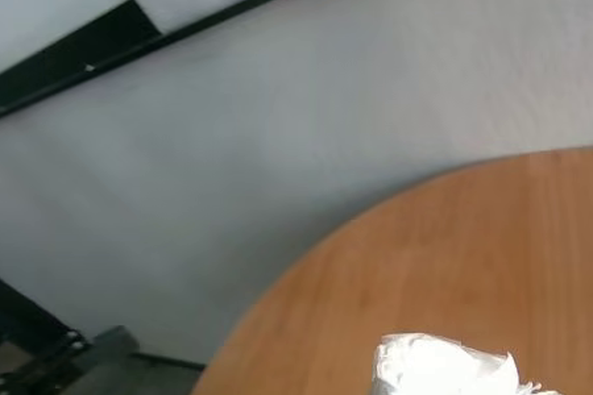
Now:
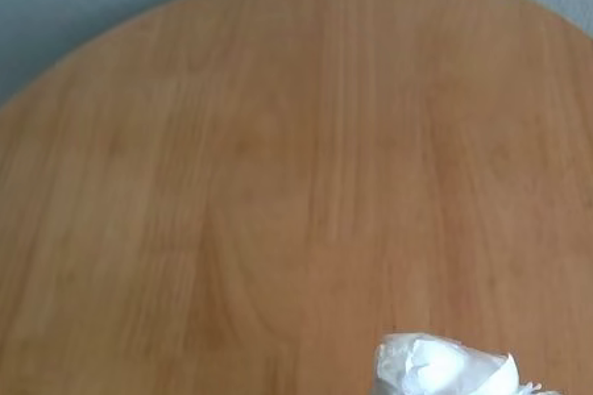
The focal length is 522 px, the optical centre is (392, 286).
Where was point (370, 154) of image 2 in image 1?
[579, 303]
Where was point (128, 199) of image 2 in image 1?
[376, 342]
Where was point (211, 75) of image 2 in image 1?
[438, 245]
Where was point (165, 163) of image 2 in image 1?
[404, 314]
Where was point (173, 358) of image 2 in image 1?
out of view
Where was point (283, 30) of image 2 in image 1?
[495, 208]
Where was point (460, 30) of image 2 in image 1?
out of view
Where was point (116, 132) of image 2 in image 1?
[365, 290]
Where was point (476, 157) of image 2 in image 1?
out of view
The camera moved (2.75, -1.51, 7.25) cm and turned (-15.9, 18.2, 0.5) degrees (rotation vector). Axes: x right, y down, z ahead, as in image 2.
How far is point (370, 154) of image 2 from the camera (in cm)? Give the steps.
In image 1: (579, 303)
Lens distortion: small
With the camera's turn undone = (579, 303) rotated by (15.9, -18.2, -0.5) degrees = (407, 157)
Parallax in x = 407 - 370 = 37 px
Pixels from centre = 407 - 392 = 15 px
Depth = (focal length * move right - pixels from centre * move ahead) / parallax = (522 * 2.75 - 15 * 7.25) / 37 = (1435.5 - 108.75) / 37 = 1326.75 / 37 = 35.9 cm
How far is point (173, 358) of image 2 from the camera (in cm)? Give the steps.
In image 1: out of view, so can't triangulate
Estimated depth ~ 31.3 cm
